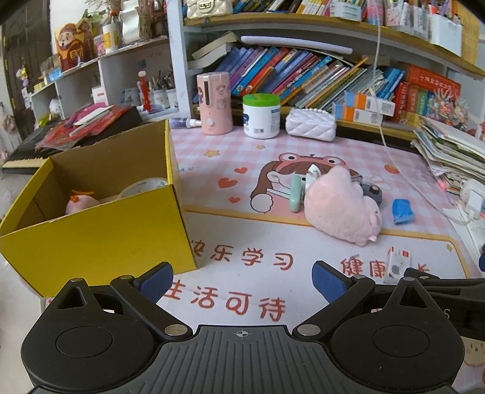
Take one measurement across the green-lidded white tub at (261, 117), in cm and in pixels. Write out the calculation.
Actual size ≈ 8.9 cm
Edges: (242, 116), (280, 116)
Size in pixels = 280 − 242 = 38 px
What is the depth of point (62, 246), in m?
0.17
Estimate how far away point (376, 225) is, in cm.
23.7
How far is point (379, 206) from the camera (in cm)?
32.6
